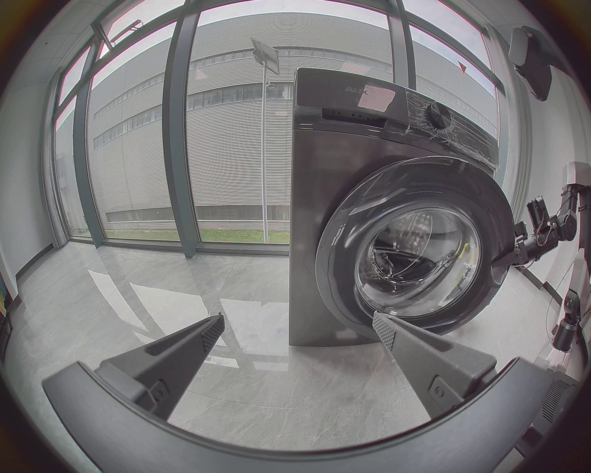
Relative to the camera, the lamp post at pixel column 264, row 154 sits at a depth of 940 mm.
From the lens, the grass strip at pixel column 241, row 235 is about 1196 mm away.
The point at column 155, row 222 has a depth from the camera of 1115 mm.
